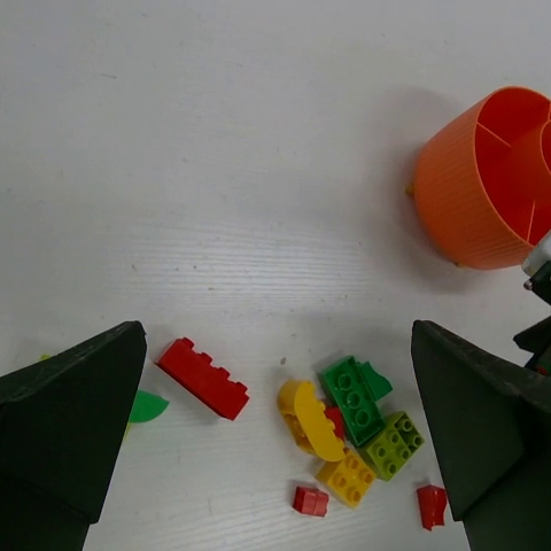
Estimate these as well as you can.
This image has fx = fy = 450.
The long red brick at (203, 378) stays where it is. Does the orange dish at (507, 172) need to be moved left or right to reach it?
left
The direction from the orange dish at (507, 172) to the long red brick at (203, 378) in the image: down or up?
down
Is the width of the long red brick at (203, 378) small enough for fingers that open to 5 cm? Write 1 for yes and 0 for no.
1
